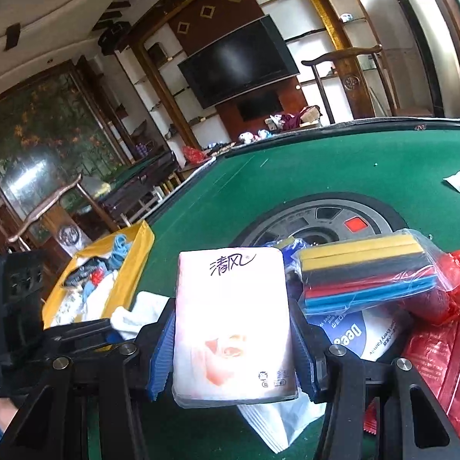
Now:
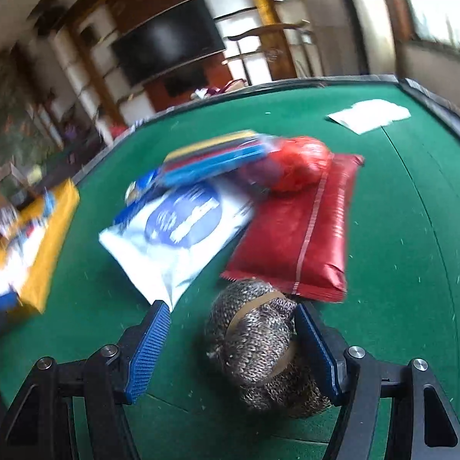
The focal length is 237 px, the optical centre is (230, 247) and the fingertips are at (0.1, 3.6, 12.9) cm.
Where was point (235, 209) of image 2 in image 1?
[378, 337]
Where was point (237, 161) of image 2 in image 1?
[402, 295]
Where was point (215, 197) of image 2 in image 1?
[358, 323]
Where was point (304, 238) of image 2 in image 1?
[452, 393]
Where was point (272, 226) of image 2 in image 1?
[422, 373]
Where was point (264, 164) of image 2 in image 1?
[428, 296]
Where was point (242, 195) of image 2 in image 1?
[385, 318]
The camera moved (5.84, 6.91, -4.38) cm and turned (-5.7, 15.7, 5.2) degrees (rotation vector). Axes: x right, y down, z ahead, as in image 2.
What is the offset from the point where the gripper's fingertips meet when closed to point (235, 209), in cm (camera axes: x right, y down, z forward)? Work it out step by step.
In image 1: (378, 337)
Lens distortion: too large to triangulate
Estimated depth ≈ 19.5 cm
Right of the camera = (x − centre x) × depth ÷ focal length = (235 − 230) × 19.5 ÷ 237 = 0.4 cm
Down from the camera = (y − centre y) × depth ÷ focal length = (209 − 247) × 19.5 ÷ 237 = -3.1 cm
From the fingertips = (right, down, depth) − fingertips = (0.4, -3.1, 19.5) − (0.1, 3.6, 12.9) = (0.3, -6.7, 6.6) cm
Would closing now pinch that exact spot? no
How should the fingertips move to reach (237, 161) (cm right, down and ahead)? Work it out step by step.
In image 1: (402, 295)
Lens distortion: too large to triangulate
Estimated depth ≈ 16.6 cm
Right of the camera ≈ 0.5 cm
Down from the camera ≈ -6.4 cm
From the fingertips = (right, down, depth) − fingertips = (0.5, -6.4, 16.6) − (0.1, 3.6, 12.9) = (0.4, -10.0, 3.7) cm
Would closing now pinch that exact spot? no
